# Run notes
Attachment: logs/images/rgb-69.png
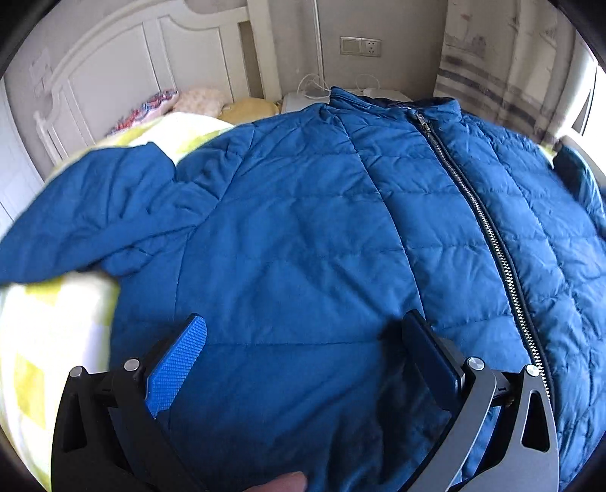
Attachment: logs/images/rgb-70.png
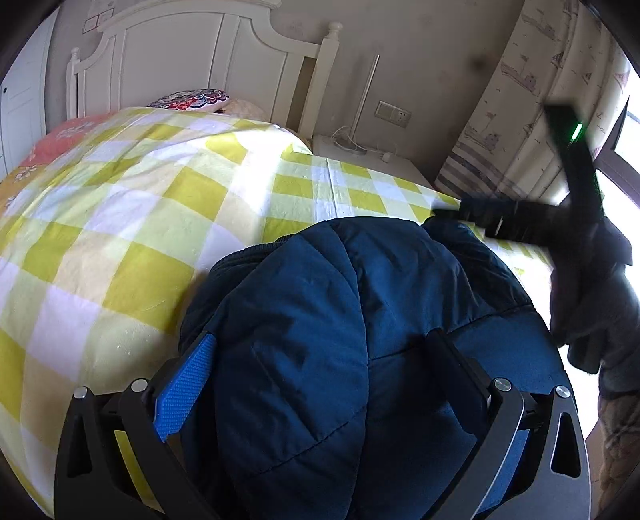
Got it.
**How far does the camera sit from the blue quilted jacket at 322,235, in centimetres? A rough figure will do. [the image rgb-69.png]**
14 cm

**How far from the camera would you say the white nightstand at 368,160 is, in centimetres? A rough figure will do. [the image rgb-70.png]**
94 cm

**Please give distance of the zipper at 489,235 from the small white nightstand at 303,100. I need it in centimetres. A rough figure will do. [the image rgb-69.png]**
82 cm

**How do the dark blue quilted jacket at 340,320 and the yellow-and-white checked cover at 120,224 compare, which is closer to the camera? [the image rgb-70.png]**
the dark blue quilted jacket

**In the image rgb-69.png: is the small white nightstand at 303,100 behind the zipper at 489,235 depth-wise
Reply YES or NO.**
YES

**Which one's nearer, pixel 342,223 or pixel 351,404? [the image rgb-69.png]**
pixel 351,404

